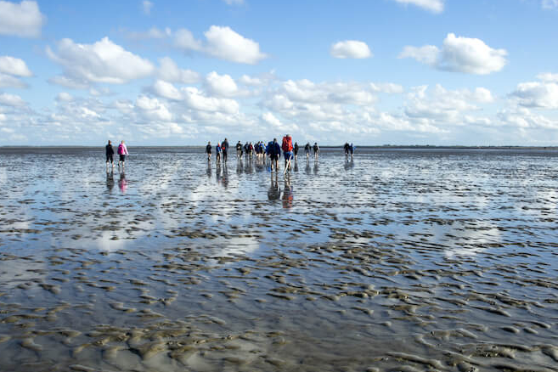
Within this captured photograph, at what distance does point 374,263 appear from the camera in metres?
11.2

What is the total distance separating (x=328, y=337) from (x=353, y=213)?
12.5 metres

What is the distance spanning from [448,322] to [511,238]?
7.97 meters

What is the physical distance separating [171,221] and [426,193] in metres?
16.0

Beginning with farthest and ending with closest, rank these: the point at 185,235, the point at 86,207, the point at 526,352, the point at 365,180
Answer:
the point at 365,180, the point at 86,207, the point at 185,235, the point at 526,352

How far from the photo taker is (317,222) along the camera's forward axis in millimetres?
17227

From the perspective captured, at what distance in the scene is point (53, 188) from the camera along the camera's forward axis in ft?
98.4

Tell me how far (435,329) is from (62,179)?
36429 millimetres

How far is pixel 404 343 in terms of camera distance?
6687 mm

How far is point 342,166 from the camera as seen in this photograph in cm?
6130

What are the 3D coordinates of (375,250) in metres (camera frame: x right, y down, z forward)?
(2.75, 1.82, 12.65)

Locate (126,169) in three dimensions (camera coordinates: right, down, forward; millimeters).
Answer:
(-17122, -1873, 53456)

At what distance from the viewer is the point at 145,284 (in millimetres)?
9849

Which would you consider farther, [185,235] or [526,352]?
[185,235]

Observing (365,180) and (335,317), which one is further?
(365,180)

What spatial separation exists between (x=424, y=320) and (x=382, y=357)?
167 cm

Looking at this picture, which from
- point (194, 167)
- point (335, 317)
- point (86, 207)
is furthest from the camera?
point (194, 167)

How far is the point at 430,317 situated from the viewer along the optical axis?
7.66 meters

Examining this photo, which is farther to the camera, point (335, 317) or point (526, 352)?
point (335, 317)

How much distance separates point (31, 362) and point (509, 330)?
275 inches

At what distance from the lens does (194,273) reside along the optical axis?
34.9 ft

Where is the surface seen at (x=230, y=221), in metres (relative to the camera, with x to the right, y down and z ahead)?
(-1.78, 1.34, 17.46)

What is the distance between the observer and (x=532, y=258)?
1137cm
